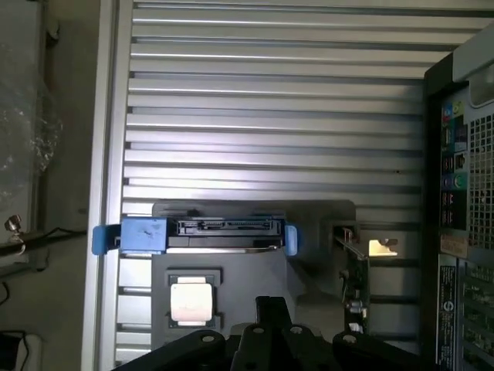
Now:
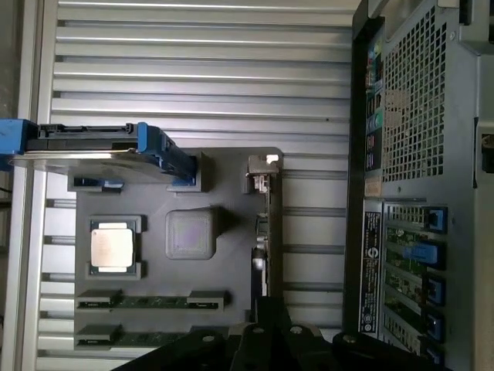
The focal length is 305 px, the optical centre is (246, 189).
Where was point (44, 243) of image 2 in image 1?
[118, 295]
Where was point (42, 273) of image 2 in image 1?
[117, 324]
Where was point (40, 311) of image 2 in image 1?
[116, 361]
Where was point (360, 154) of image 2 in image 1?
[435, 210]
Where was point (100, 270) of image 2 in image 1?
[180, 323]
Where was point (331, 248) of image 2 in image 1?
[403, 299]
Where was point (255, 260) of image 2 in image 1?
[351, 325]
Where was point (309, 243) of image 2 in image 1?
[382, 294]
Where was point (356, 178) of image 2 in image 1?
[432, 233]
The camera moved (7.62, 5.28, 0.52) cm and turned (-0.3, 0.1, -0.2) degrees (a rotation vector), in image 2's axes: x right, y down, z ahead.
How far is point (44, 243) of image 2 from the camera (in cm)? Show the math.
Same point in image 1: (118, 295)
Lens distortion: small
Corrected for the turn = (118, 295) rotated by (0.3, -0.1, 0.2) degrees = (117, 293)
Shift in x = 117 - 44 = 73 px
Pixels from centre = 117 - 246 = -129 px
Depth = (focal length × move right - pixels from centre × move ahead) / shift = (305 × 7.62 - (-129) × 0.52) / 73 = (2324.1 - (-67.08)) / 73 = 2391.18 / 73 = 32.8 cm
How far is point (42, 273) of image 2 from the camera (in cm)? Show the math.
Same point in image 1: (117, 324)
Lens distortion: small
Corrected for the turn = (117, 324) rotated by (0.3, -0.1, 0.2) degrees = (116, 322)
Shift in x = 116 - 42 = 74 px
Pixels from centre = 116 - 246 = -130 px
Depth = (focal length × move right - pixels from centre × move ahead) / shift = (305 × 7.62 - (-130) × 0.52) / 74 = (2324.1 - (-67.6)) / 74 = 2391.7 / 74 = 32.3 cm
